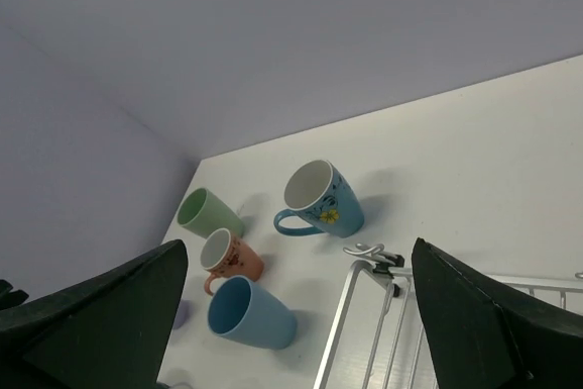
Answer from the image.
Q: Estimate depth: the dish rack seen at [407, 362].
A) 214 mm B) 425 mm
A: B
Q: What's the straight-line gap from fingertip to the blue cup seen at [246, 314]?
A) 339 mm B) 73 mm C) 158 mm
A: A
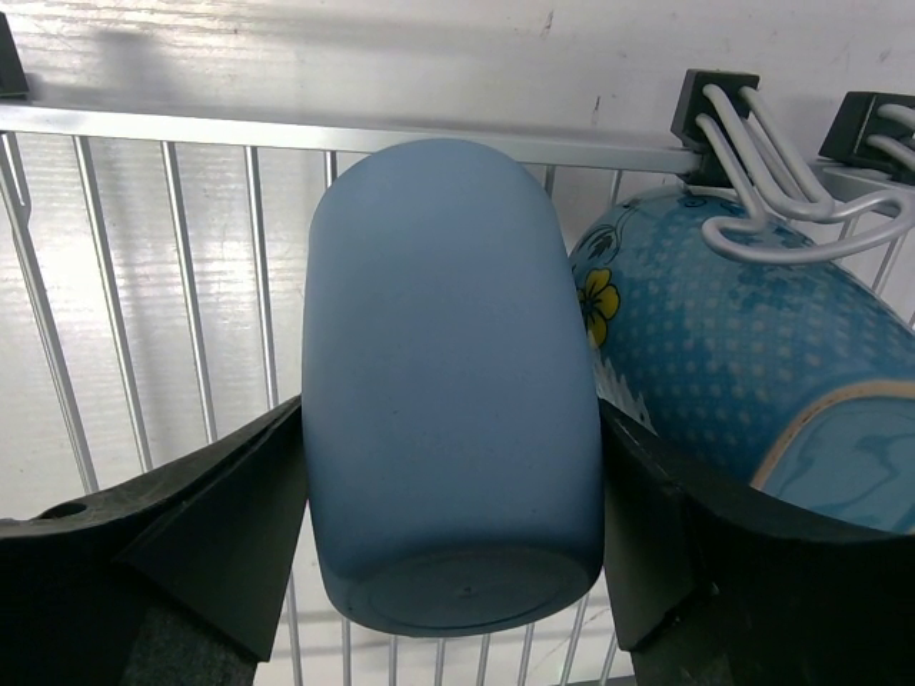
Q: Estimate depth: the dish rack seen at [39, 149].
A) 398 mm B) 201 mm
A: B
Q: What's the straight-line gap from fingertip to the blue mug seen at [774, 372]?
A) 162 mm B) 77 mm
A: B
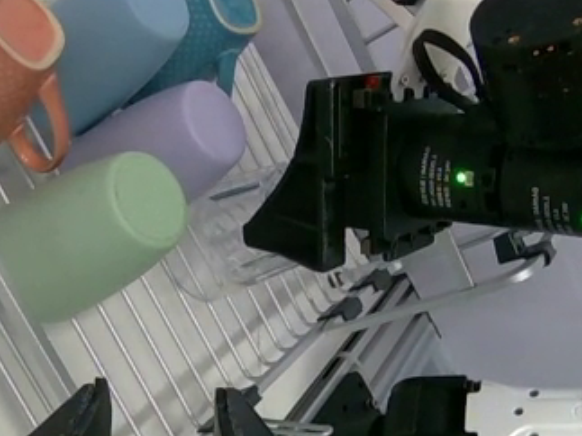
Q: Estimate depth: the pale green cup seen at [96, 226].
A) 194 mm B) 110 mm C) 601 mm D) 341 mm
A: D
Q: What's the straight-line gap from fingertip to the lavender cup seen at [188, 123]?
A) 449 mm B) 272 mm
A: B
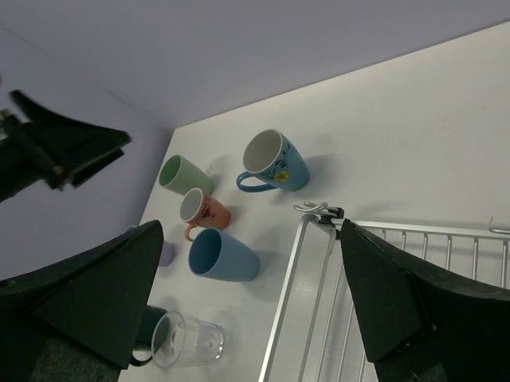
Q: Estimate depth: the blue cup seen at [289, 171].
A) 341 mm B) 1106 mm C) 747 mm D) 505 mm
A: D
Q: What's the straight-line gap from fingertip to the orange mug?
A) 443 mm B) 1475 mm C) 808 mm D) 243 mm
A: A
